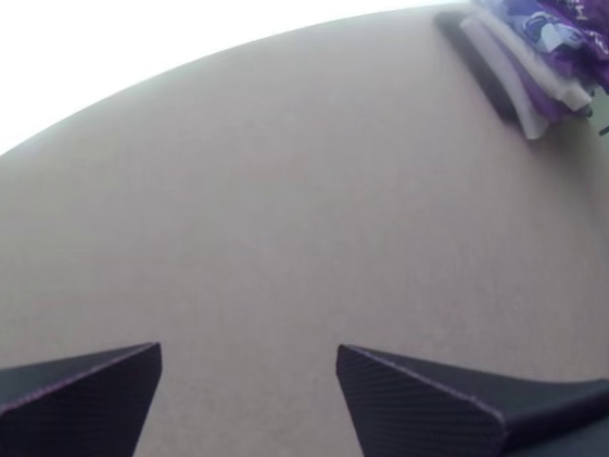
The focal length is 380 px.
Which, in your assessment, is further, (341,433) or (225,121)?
(225,121)

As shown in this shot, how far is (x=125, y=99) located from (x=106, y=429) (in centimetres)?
29.5

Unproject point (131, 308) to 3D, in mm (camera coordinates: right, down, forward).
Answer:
(-121, 56, 239)

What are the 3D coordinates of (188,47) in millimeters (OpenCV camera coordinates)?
(-107, -181, 325)

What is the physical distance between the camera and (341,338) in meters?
0.281

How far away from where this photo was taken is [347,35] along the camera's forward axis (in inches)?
15.53

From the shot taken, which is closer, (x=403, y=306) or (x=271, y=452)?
(x=271, y=452)

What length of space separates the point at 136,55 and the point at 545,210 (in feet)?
1.652

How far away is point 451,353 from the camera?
0.308 meters

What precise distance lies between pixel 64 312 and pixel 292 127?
9.53 inches

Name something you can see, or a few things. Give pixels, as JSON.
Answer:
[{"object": "shirt", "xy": [572, 12]}]

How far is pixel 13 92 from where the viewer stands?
0.259 meters

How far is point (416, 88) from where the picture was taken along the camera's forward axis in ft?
1.307

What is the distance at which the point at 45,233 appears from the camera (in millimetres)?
233

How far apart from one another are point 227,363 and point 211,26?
1.064 feet

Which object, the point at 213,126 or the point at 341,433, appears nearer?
the point at 341,433

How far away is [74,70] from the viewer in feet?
0.927

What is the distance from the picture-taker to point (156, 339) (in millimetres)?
238
